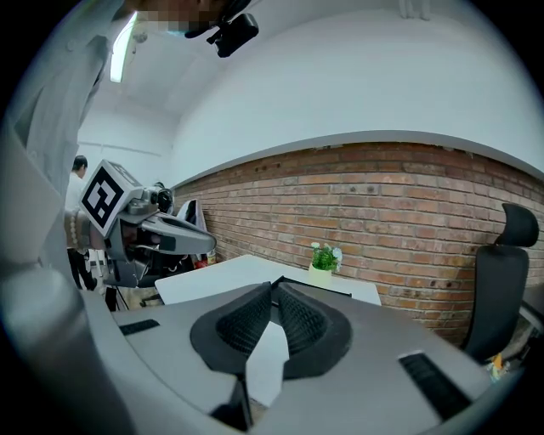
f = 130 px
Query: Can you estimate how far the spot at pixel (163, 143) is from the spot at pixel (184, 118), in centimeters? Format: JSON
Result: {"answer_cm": 82.2}
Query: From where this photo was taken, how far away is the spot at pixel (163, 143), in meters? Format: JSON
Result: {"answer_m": 2.202}
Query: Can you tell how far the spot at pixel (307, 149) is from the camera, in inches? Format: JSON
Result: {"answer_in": 28.7}
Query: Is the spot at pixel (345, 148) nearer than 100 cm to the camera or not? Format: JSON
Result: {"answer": true}
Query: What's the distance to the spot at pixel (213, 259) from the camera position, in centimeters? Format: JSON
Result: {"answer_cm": 118.4}
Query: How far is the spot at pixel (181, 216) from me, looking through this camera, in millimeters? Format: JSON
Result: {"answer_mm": 1232}
